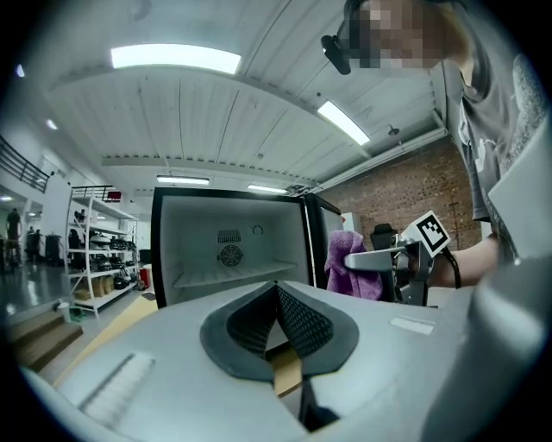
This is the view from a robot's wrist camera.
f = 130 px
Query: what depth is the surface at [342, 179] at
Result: 9.8 ft
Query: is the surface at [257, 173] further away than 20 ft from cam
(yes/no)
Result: No
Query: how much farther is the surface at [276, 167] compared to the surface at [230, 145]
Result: 2.9 ft
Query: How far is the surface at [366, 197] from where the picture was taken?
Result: 8.8 ft
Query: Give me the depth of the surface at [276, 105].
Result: 4.6 ft
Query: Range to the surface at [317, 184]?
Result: 12.4 ft
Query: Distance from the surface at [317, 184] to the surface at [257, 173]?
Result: 6.1 ft
